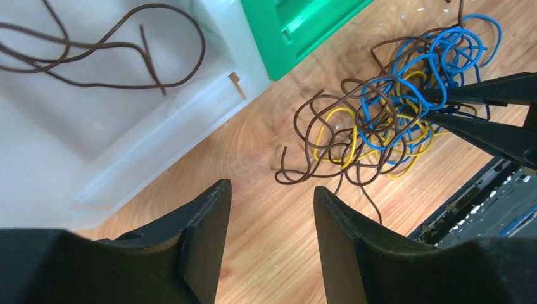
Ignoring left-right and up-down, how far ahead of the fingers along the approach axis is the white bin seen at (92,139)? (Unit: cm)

2.2 centimeters

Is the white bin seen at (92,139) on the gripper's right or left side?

Left

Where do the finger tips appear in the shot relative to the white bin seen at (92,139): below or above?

Below

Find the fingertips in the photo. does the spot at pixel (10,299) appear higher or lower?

Lower

